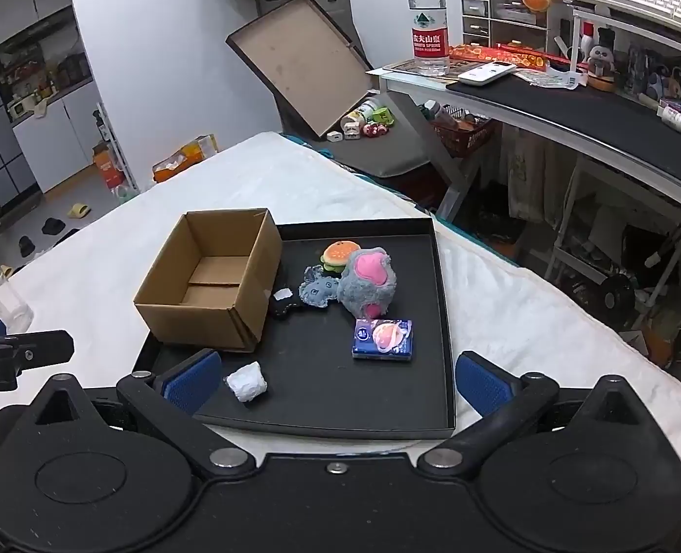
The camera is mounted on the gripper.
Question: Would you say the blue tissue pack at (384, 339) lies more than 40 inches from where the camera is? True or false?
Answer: False

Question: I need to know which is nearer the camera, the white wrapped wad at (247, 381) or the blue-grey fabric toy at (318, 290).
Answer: white wrapped wad

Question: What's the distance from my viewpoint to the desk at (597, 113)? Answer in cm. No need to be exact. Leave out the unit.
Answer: 38

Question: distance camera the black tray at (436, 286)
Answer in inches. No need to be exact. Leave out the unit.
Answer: 20

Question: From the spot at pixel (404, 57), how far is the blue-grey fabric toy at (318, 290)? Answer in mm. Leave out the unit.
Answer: 920

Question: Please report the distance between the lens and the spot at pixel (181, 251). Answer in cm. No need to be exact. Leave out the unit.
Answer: 53

